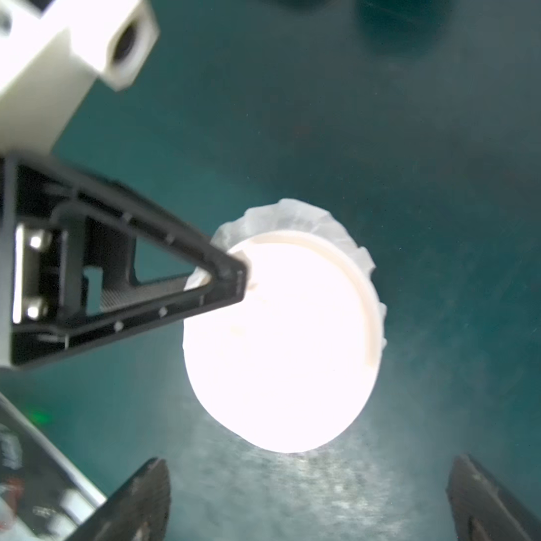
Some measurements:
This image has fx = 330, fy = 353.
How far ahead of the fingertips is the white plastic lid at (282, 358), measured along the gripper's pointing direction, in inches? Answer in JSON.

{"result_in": 1.9}

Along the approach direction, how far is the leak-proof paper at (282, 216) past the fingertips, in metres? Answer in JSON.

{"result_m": 0.092}

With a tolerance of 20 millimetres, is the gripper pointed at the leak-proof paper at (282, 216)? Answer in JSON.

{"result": false}

